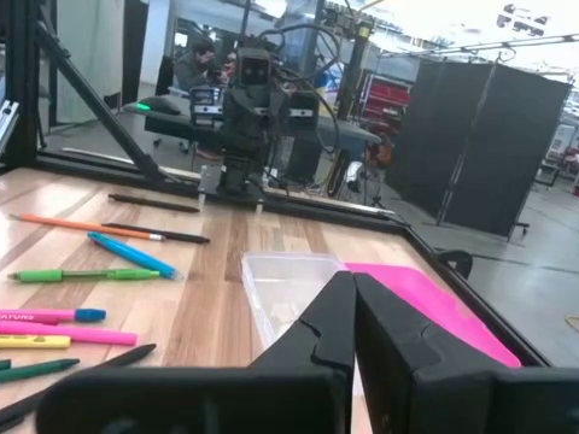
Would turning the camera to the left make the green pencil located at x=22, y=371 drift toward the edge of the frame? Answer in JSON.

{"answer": "no"}

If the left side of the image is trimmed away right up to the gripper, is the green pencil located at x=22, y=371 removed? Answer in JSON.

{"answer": "yes"}

